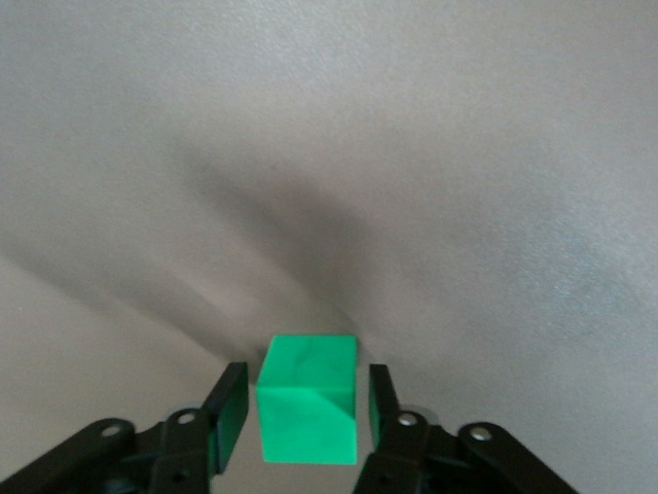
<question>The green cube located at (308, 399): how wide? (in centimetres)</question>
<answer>Somewhere near 3.3 cm.</answer>
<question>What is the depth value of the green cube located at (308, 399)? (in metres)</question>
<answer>Approximately 0.133 m.</answer>
